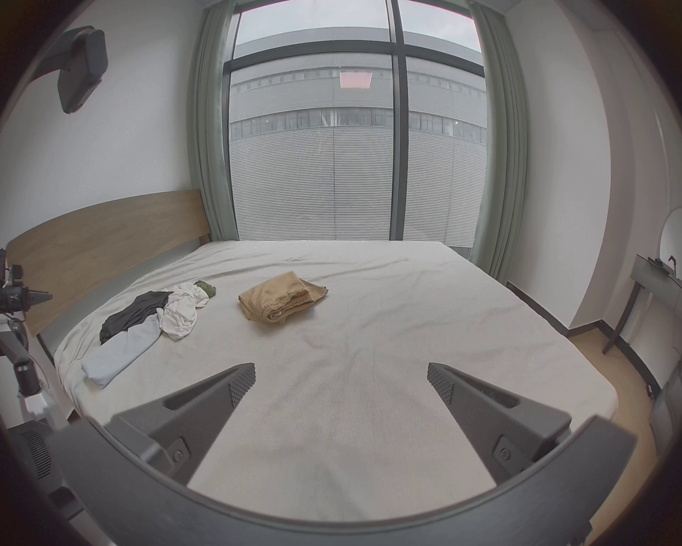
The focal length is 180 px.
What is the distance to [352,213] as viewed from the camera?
146.9 cm

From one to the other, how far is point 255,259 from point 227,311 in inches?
19.59

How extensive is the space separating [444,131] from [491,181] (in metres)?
0.522

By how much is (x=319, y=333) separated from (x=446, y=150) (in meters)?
1.549

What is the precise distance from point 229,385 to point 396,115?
5.446 ft

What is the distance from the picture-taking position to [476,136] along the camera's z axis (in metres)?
1.041

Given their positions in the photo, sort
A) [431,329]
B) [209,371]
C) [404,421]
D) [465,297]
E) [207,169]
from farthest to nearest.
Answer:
[207,169]
[465,297]
[431,329]
[209,371]
[404,421]

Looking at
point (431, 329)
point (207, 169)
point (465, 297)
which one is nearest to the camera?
point (431, 329)

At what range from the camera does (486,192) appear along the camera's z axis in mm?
1118

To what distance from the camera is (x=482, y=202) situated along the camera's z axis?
46.14 inches

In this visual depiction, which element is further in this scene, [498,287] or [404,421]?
[498,287]

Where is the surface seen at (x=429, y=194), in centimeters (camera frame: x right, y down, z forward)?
(69.1, -62.0, 128.4)

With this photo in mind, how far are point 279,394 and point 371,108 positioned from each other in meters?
1.750

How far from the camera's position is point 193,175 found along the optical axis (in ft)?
3.847

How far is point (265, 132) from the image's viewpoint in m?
1.208

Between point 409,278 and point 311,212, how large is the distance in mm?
1021

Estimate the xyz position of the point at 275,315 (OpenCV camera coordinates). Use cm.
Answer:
(-18.0, 11.4, 48.9)

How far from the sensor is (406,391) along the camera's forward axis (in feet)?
1.038

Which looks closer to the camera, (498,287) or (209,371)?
(209,371)

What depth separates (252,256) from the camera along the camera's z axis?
41.36 inches

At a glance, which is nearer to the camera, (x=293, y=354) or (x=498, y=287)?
(x=293, y=354)

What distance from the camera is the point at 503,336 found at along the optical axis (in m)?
0.419

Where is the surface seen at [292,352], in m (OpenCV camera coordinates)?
(-0.115, 0.189, 0.421)
